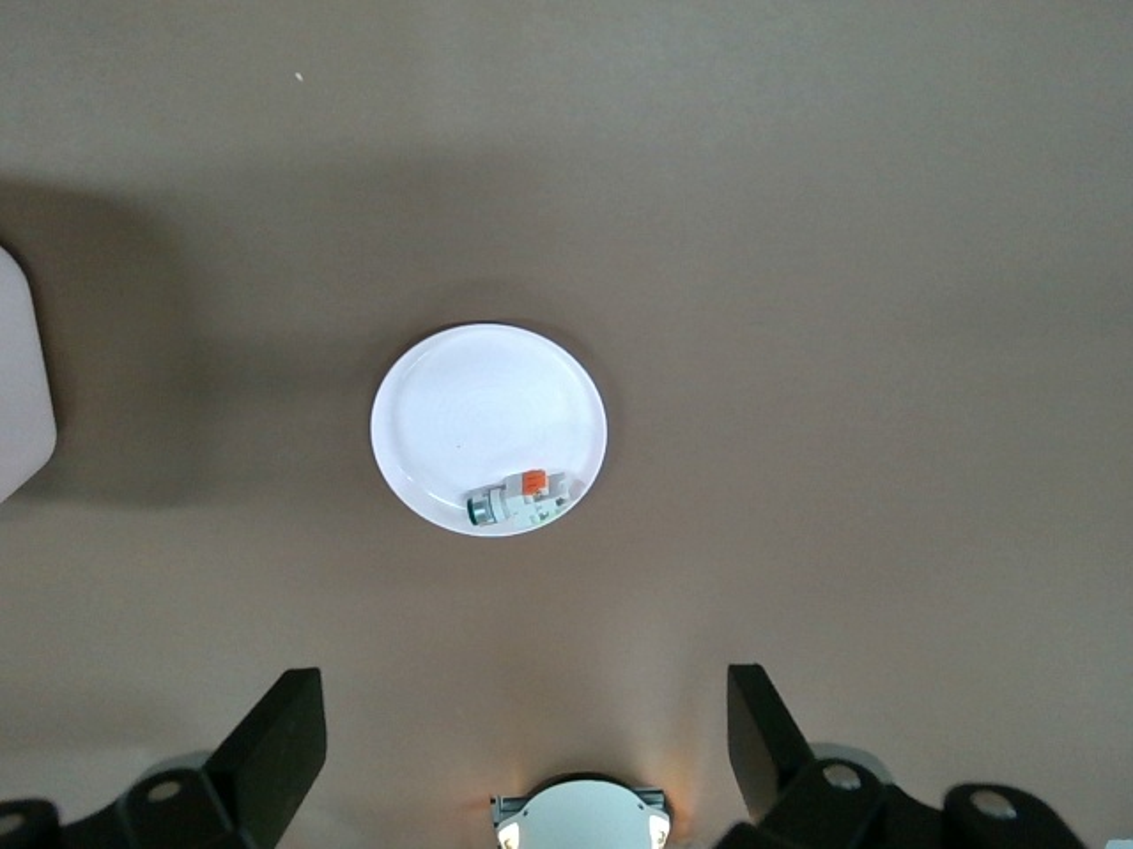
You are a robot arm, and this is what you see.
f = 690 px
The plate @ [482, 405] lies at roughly 54 cm from the camera.
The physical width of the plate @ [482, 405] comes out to 18 cm.
